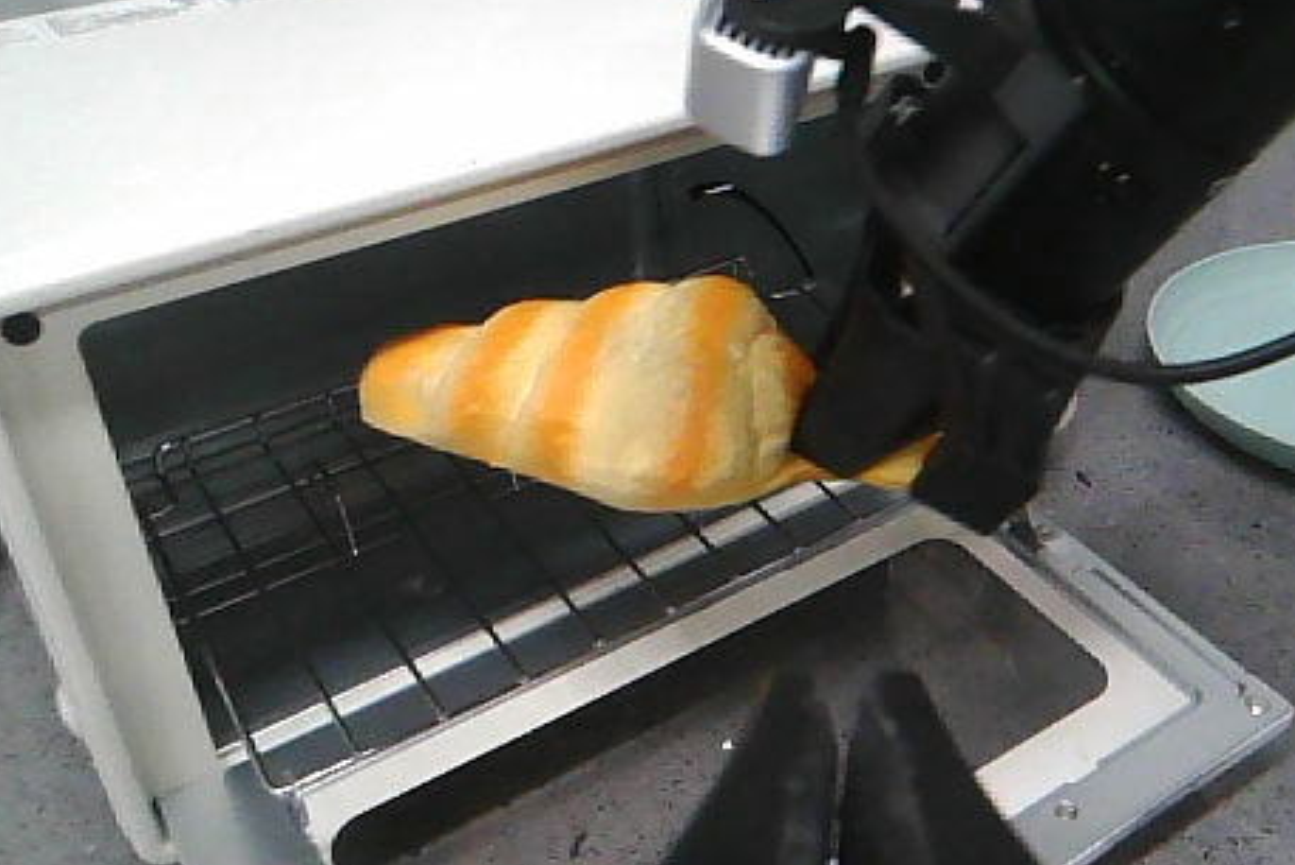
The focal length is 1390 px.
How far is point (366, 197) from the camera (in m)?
0.33
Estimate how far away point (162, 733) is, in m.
0.37
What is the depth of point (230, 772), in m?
0.39
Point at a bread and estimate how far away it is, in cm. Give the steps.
Pixel: (647, 392)
Edges: (367, 420), (808, 383)
Apparent size = √((808 − 367)² + (420 − 383)²) = 443 px
Physical size ≈ 11.7 cm
Depth = focal length × physical size / apparent size = 1390 × 11.7 / 443 = 36.7 cm
